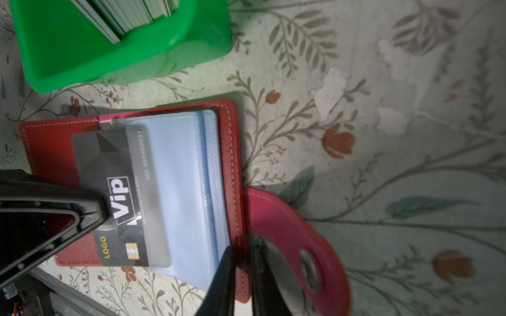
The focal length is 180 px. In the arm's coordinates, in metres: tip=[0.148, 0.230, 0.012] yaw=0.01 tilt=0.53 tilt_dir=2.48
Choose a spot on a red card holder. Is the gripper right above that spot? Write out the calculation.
Red card holder: pixel (46, 136)
Where the gripper would land: (242, 255)
Offset right in the picture ≈ -0.140 m
Offset up in the picture ≈ 0.056 m
Picture right, in the arm's axes = (cos(yaw), sin(yaw)) = (cos(0.01), sin(0.01)) = (1.000, 0.010)
Picture up, in the arm's axes = (-sin(yaw), cos(yaw)) = (-0.010, 1.000)
Move = offset right × picture right + offset up × picture up = -0.140 × (1.000, 0.010) + 0.056 × (-0.010, 1.000) = (-0.141, 0.055) m
New position = tip + move = (0.148, 0.230) + (-0.141, 0.055) = (0.007, 0.285) m
Distance to move = √((-0.141)² + 0.055²) = 0.151 m
Lined up (within 0.02 m)? 0.151 ≥ 0.02, so no
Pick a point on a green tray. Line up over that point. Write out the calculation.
Green tray: pixel (69, 54)
Where the gripper would land: (242, 255)
Offset right in the picture ≈ -0.085 m
Offset up in the picture ≈ 0.097 m
Picture right, in the arm's axes = (cos(yaw), sin(yaw)) = (cos(0.01), sin(0.01)) = (1.000, 0.010)
Picture up, in the arm's axes = (-sin(yaw), cos(yaw)) = (-0.010, 1.000)
Move = offset right × picture right + offset up × picture up = -0.085 × (1.000, 0.010) + 0.097 × (-0.010, 1.000) = (-0.086, 0.096) m
New position = tip + move = (0.148, 0.230) + (-0.086, 0.096) = (0.062, 0.326) m
Distance to move = √((-0.086)² + 0.096²) = 0.129 m
Already lined up (within 0.02 m)? 0.129 ≥ 0.02, so no
